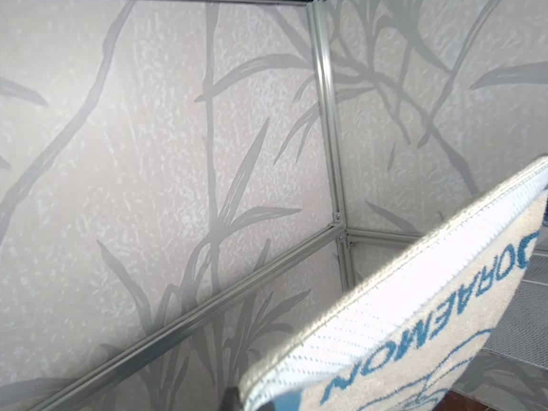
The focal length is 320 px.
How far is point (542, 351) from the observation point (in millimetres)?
709

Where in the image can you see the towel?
(410, 326)

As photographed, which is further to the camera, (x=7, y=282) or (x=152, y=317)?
(x=152, y=317)

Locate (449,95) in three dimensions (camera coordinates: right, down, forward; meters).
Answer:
(0.365, -0.213, 0.718)

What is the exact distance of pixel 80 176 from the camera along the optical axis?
49.7 cm

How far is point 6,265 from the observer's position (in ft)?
1.418

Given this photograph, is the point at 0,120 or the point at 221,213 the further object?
the point at 221,213

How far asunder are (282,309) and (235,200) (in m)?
0.319

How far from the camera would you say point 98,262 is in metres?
0.522

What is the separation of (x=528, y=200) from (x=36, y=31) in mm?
597

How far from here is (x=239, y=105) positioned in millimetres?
713

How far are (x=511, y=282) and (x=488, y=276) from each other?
0.033m

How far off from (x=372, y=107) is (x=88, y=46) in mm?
634

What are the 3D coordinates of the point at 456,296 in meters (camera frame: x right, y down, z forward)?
(0.094, 0.045, 0.171)

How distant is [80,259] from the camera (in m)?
0.502

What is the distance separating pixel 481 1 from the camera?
64.1 cm

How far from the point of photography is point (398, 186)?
0.843 m

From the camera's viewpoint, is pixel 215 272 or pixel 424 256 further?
pixel 215 272
